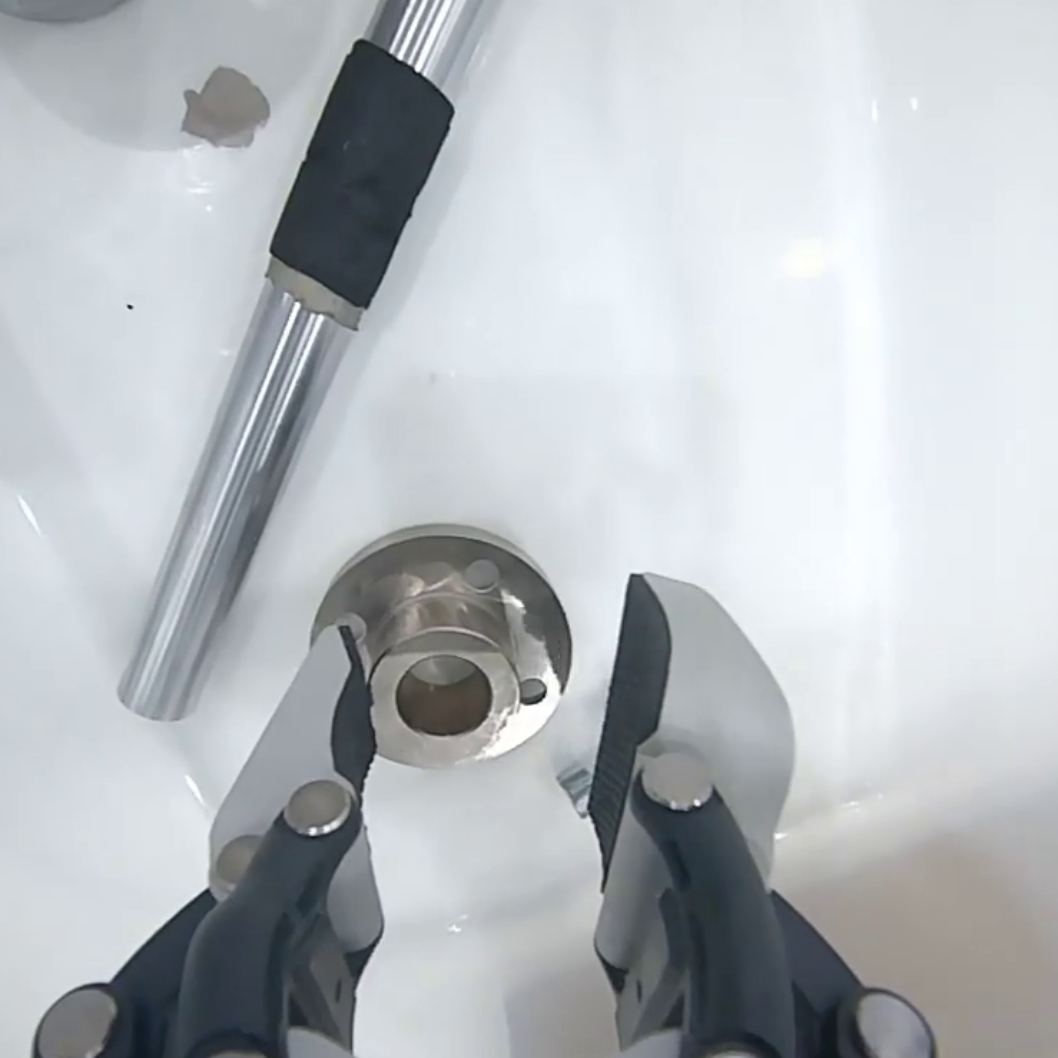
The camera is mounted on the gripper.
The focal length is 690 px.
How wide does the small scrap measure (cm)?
1.4 centimetres
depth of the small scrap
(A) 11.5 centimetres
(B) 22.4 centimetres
(A)
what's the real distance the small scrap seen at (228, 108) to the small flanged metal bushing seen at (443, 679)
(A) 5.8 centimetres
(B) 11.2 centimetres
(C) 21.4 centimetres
(B)
